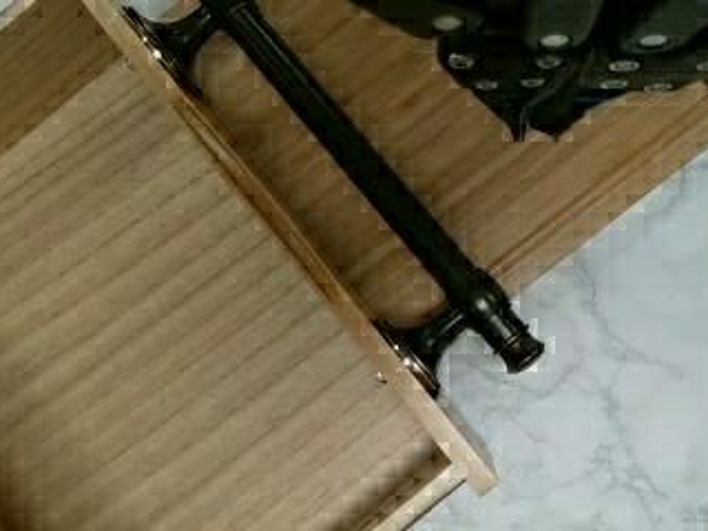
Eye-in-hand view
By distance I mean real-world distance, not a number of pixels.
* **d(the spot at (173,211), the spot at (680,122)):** 32.5 centimetres
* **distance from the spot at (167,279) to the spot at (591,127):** 28.6 centimetres
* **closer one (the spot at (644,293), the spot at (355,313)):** the spot at (355,313)
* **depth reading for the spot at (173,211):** 45.1 centimetres
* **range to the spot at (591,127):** 41.9 centimetres
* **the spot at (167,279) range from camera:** 44.6 centimetres
